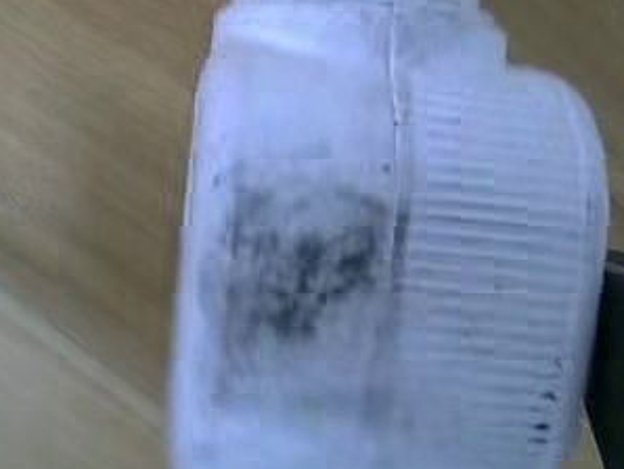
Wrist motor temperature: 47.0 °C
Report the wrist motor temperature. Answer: 47.0 °C
depth from camera for the point seen at (369, 298)
Give it in mm. Roughly is fine. Answer: 90 millimeters.
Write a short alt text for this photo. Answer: Blurry close-up of a white ribbed object
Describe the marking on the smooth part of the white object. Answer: A dark, blotchy smudge
For the log: distance between the spot at pixel (317, 181) and the point seen at (369, 298) in mm? Roughly is fine. Answer: 14 millimeters.
what is distance of the spot at pixel (193, 292) to the camera
Give it in mm. Roughly is fine. Answer: 92 millimeters.
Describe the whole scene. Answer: A whitish object with a smooth section and a ribbed section fills most of the view, with a dark smudge on the smooth part. Behind it is a brown surface that looks like wood, and something dark shows at the right edge. The picture is blurry.
